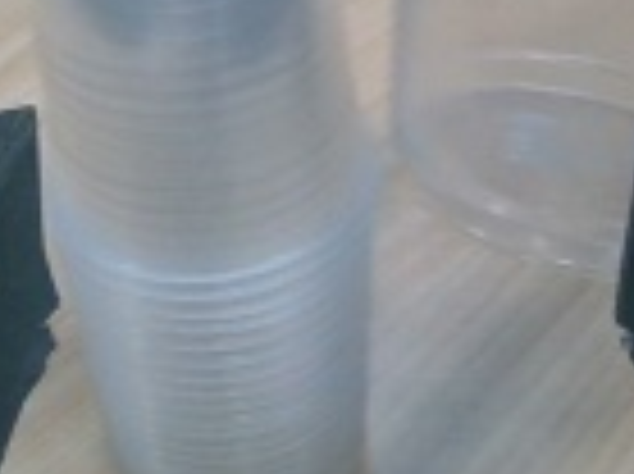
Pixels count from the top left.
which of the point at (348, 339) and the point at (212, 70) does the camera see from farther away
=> The point at (348, 339).
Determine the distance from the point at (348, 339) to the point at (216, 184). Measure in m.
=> 0.062 metres.
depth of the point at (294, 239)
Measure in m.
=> 0.191 metres.
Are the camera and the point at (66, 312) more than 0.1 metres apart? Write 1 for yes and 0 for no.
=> 1
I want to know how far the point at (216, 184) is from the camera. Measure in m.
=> 0.177 metres.
